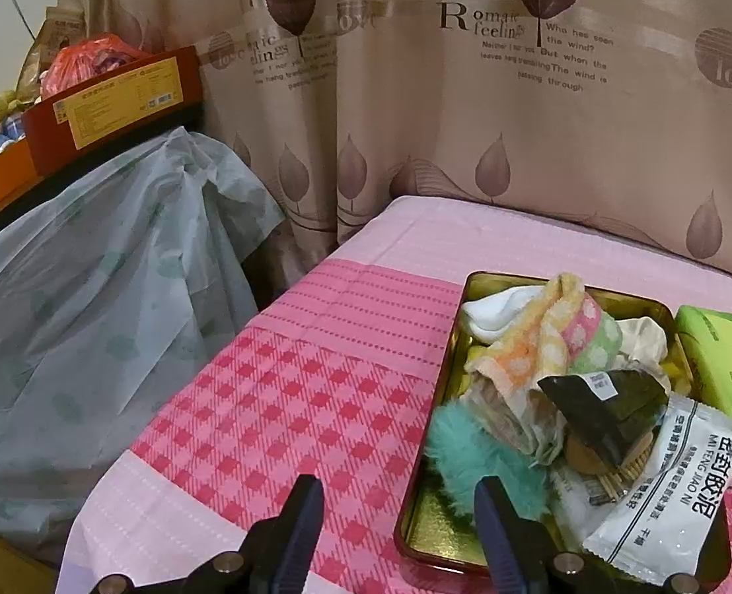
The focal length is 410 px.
> whats closer to the camera the point at [248, 558] or the point at [684, 561]
Answer in a sentence.
Out of the point at [248, 558] and the point at [684, 561], closest to the camera is the point at [248, 558].
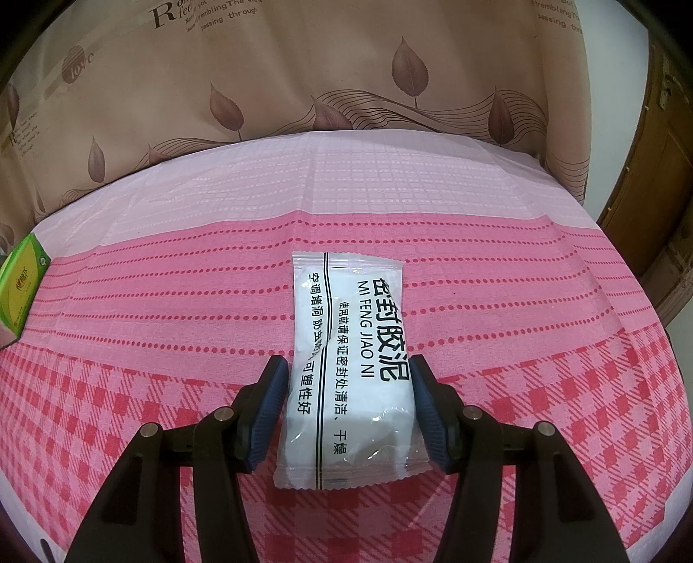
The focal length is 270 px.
> whats closer to the camera the point at [307, 147] or the point at [229, 348]
Answer in a sentence.
Out of the point at [307, 147] and the point at [229, 348], closest to the camera is the point at [229, 348].
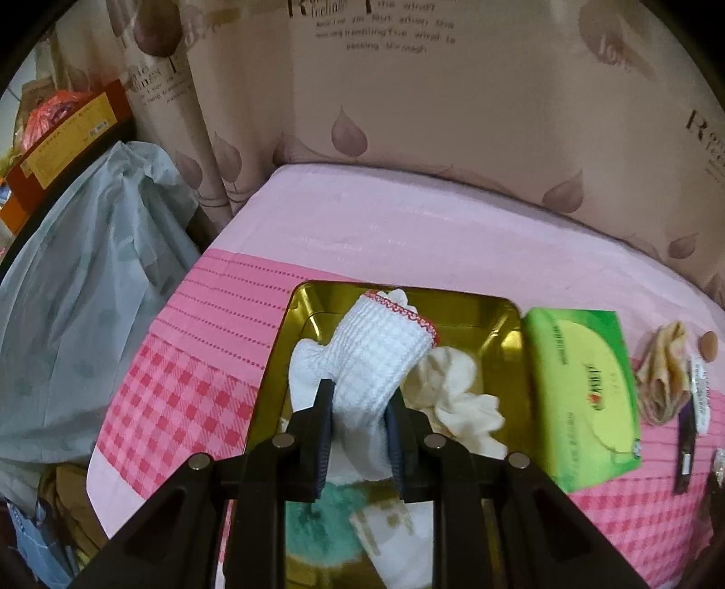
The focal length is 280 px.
> whats closer to the camera the point at [291, 154] or the point at [393, 125]
Answer in a sentence.
Out of the point at [291, 154] and the point at [393, 125], closest to the camera is the point at [393, 125].
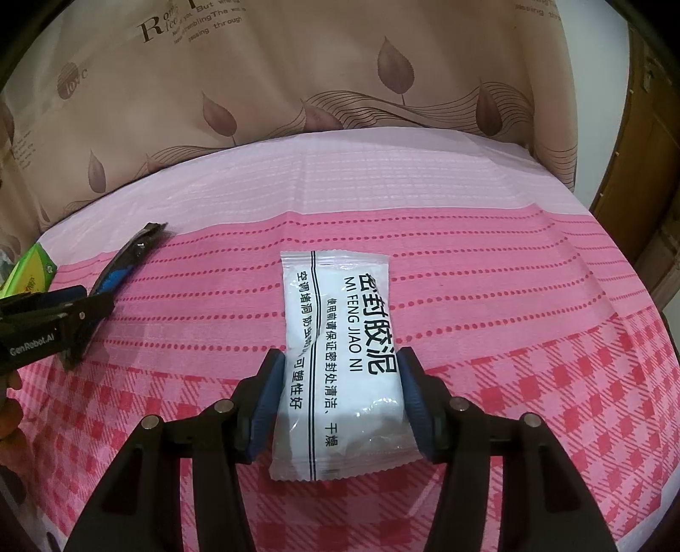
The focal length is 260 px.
> whats closer to the camera the point at [208, 246] or the point at [505, 188]
Answer in a sentence.
Out of the point at [208, 246] and the point at [505, 188], closest to the camera is the point at [208, 246].
